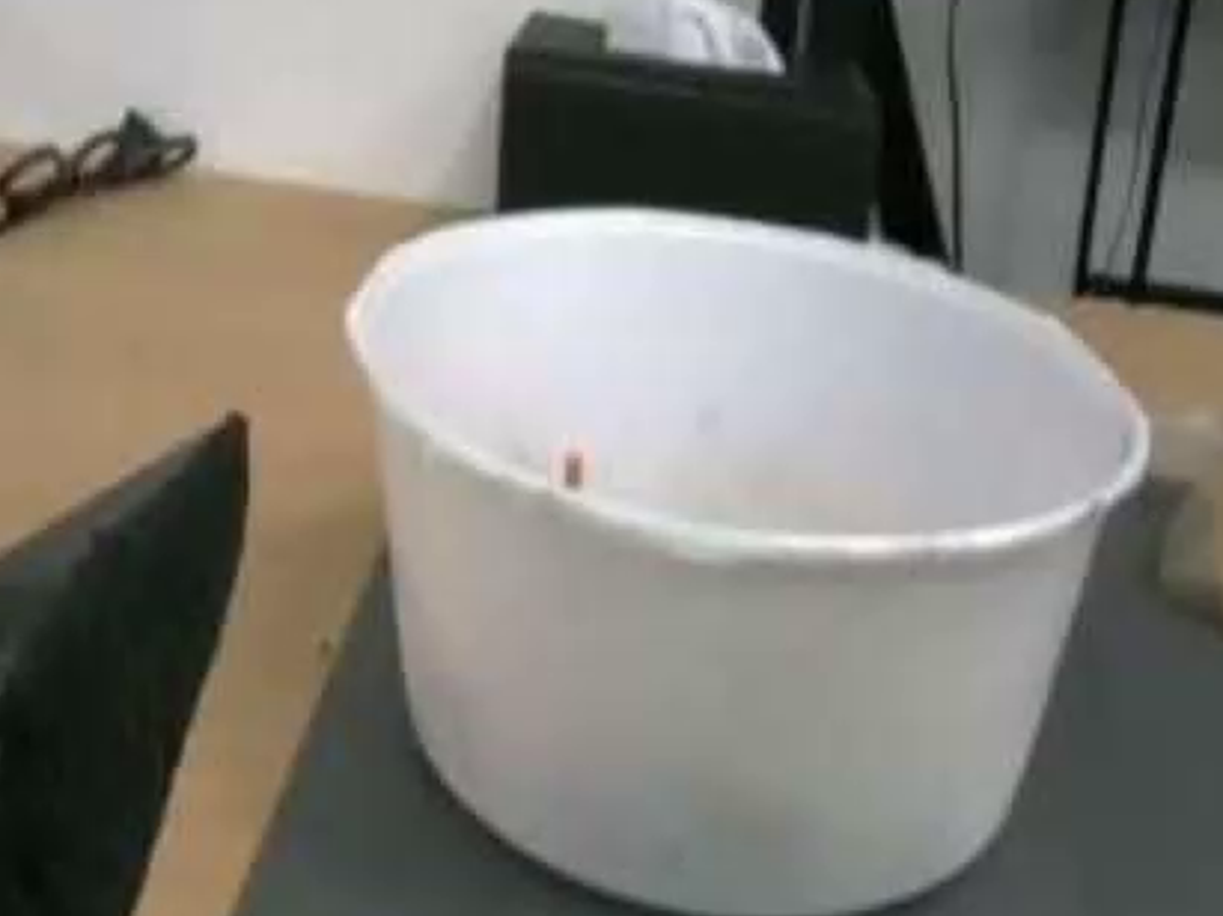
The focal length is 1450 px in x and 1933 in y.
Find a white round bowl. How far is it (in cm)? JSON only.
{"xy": [736, 664], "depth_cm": 34.4}
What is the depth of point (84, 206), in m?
0.80
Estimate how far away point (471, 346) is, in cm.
48.2
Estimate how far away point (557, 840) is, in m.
0.38
